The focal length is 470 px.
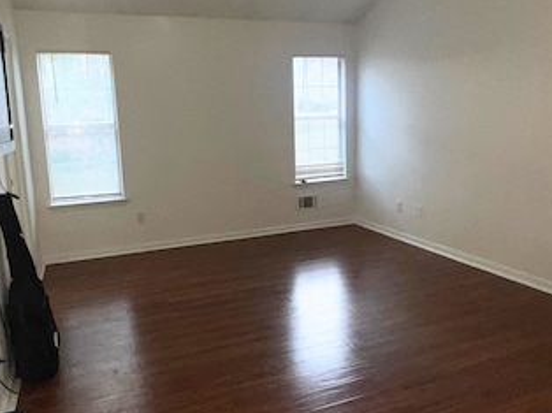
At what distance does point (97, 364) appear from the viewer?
2.74 m

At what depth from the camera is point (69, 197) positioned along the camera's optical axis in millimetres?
4592

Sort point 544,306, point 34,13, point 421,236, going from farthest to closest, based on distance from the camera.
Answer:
point 421,236 > point 34,13 > point 544,306

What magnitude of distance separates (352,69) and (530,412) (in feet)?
13.7

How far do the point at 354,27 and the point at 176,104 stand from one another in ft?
7.53

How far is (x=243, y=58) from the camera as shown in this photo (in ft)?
16.4

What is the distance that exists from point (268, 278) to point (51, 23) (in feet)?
10.0

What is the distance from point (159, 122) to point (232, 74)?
947 millimetres

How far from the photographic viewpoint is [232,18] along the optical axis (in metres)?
4.86

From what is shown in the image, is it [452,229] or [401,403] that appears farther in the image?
[452,229]

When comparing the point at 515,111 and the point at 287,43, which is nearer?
the point at 515,111

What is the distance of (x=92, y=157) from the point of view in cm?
462

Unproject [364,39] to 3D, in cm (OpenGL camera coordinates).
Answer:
(99, 190, -534)

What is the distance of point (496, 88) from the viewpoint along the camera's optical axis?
3892mm

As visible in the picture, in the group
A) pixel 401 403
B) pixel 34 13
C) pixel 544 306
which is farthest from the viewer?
pixel 34 13

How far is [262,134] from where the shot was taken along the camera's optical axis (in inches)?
206

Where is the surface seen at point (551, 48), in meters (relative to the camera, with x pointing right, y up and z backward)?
(1.96, 1.14, -3.45)

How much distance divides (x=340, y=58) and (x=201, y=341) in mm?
3821

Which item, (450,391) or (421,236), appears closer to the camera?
(450,391)

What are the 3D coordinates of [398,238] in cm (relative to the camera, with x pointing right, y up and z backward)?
(130, -33, -519)

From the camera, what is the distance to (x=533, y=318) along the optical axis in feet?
10.7

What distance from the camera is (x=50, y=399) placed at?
7.87ft

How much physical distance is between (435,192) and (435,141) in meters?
0.49
